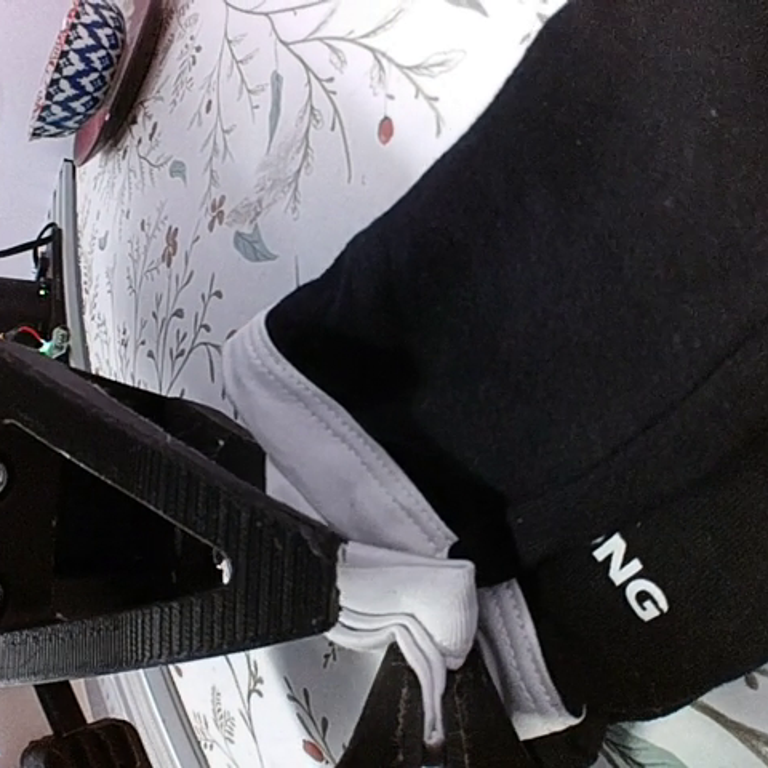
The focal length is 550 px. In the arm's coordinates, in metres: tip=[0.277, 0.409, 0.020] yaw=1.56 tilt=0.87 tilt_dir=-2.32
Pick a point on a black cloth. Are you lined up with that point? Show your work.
Black cloth: at (639, 319)
Where the gripper would land if lowered vertically: (448, 652)
Offset right in the picture ~ 0.040 m
Offset up in the picture ~ 0.058 m
Picture right, in the arm's axes = (cos(yaw), sin(yaw)) = (cos(1.56), sin(1.56)) = (0.011, 1.000)
Picture up, in the arm's axes = (-sin(yaw), cos(yaw)) = (-1.000, 0.011)
Move = offset right * picture right + offset up * picture up = 0.040 * (0.011, 1.000) + 0.058 * (-1.000, 0.011) = (-0.058, 0.041) m
Target = tip + move = (0.277, 0.409) + (-0.058, 0.041) = (0.219, 0.450) m
Length of the move = sqrt((-0.058)**2 + 0.041**2) = 0.071 m
Lined up (within 0.02 m)? 0.071 >= 0.02, so no
